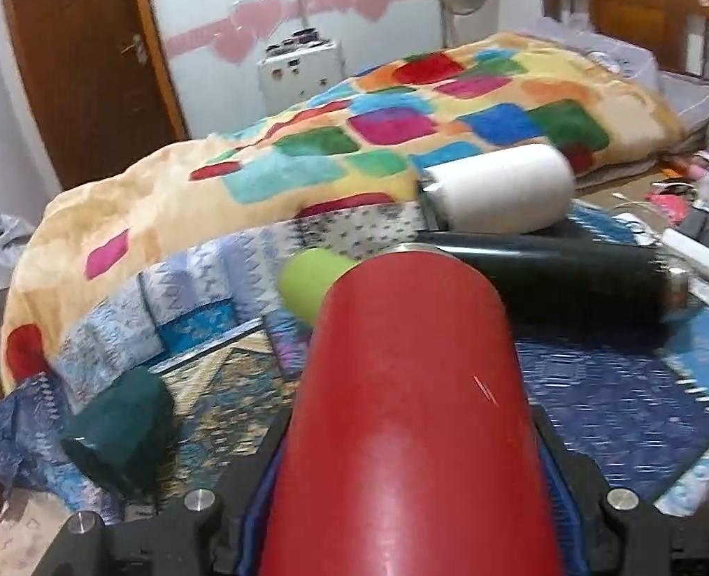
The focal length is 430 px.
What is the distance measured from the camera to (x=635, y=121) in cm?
77.2

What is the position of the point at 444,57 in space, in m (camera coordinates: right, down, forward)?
(0.229, -0.642, 1.052)

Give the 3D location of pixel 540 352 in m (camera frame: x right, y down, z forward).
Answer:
(0.129, 0.045, 0.278)

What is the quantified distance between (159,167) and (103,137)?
75.31 inches

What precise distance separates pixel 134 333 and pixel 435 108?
2.357ft

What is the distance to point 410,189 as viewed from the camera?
64.8 centimetres

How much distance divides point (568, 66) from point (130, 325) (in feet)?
3.702

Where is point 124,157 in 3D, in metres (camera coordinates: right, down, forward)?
(-1.471, -0.816, 2.344)

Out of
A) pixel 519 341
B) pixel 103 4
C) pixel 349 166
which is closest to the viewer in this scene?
pixel 519 341

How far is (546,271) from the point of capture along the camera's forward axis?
0.265m

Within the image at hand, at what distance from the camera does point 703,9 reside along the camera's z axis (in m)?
0.745

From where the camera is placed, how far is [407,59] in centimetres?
109.2

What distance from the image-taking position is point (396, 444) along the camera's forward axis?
0.073 meters

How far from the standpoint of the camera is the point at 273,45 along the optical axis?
5.972 ft

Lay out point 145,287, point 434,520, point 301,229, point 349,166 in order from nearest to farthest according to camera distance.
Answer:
point 434,520
point 145,287
point 301,229
point 349,166

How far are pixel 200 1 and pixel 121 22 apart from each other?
75.4 centimetres

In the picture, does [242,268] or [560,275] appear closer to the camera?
[560,275]

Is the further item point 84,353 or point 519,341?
point 84,353

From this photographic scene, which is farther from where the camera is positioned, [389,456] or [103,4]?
[103,4]

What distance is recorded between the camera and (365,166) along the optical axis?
668mm

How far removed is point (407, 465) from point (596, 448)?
19.8 centimetres

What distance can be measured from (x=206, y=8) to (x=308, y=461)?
2.157 m

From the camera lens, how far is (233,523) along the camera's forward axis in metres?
0.073
